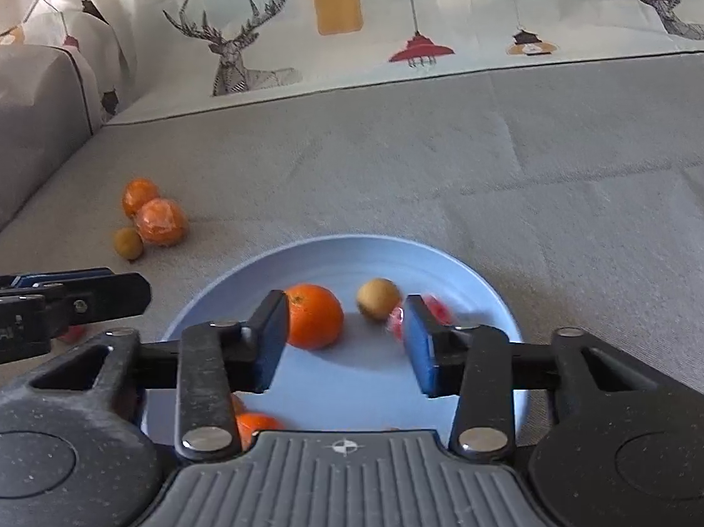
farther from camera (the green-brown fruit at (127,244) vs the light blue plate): The green-brown fruit.
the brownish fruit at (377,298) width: 2.5 centimetres.
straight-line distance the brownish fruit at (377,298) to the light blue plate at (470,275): 5.2 centimetres.
